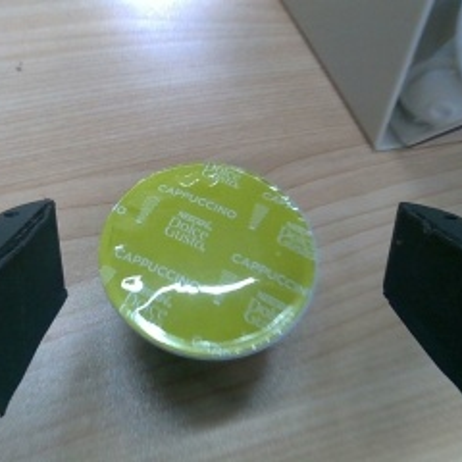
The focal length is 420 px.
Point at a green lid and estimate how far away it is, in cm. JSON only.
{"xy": [208, 266], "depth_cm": 10.0}
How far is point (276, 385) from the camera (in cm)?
12.3
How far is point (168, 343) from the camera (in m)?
0.091
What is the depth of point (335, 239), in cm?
14.9
